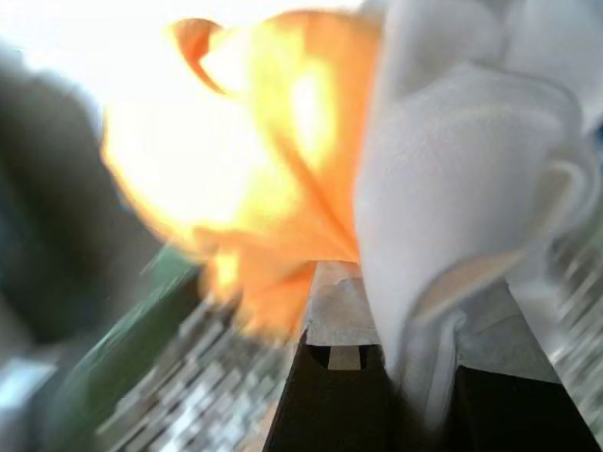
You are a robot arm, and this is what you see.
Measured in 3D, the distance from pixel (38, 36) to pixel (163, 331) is 32.4 cm.
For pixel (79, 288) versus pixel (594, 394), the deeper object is pixel (79, 288).
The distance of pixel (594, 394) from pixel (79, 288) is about 53.6 cm.
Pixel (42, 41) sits 51.1 cm from the camera.
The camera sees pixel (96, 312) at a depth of 58.4 cm.
